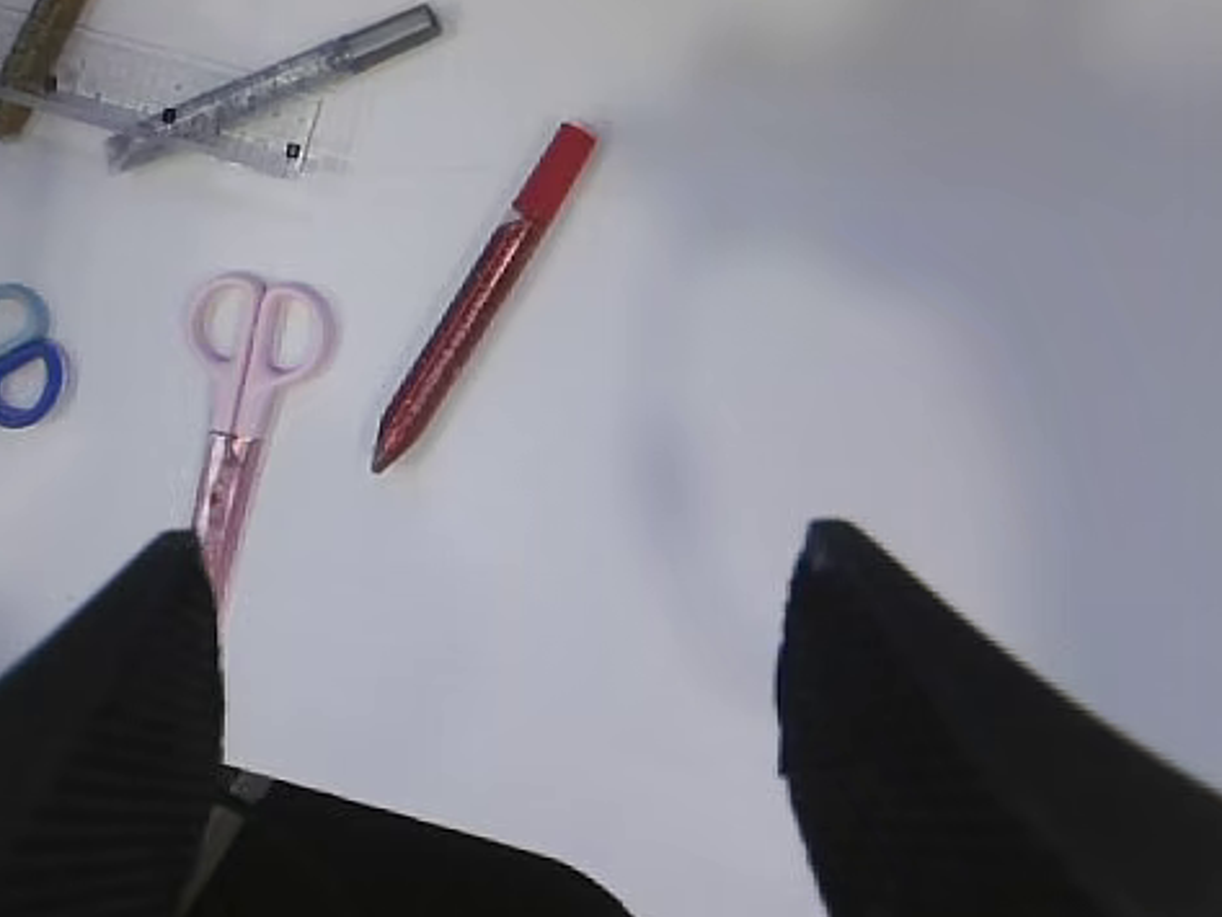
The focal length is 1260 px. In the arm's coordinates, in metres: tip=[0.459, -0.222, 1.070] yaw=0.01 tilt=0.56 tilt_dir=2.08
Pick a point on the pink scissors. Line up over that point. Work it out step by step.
Pink scissors: at (246, 383)
Where the gripper would land: (734, 424)
Offset right in the image ≈ -0.167 m
Offset up in the image ≈ 0.014 m
Image right, in the arm's axes = (cos(yaw), sin(yaw)) = (cos(0.01), sin(0.01)) = (1.000, 0.010)
Image up, in the arm's axes = (-sin(yaw), cos(yaw)) = (-0.010, 1.000)
Move = offset right × image right + offset up × image up = -0.167 × (1.000, 0.010) + 0.014 × (-0.010, 1.000) = (-0.167, 0.012) m
Target = tip + move = (0.459, -0.222) + (-0.167, 0.012) = (0.292, -0.210) m
Distance to move = √((-0.167)² + 0.012²) = 0.167 m
Lined up to begin with (within 0.02 m)? 0.167 ≥ 0.02, so no
